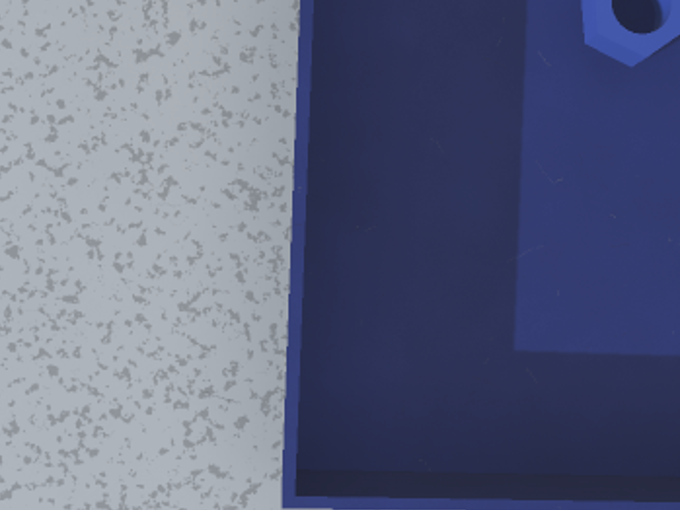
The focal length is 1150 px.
The surface at (525, 170) is less than 20 centimeters from camera, true? Answer yes or no.
No.

More than 75 centimeters between the camera and the surface at (137, 117)? Answer yes or no.
No.

the depth at the surface at (51, 59)? Measure in cm.
39.6 centimeters.

Could you estimate how far the surface at (154, 273) is from the camera? Measure in cm.
39.5 centimeters.

Length of the straight line joining the surface at (525, 170) and the surface at (154, 273)? Measure in cm.
13.2 centimeters.

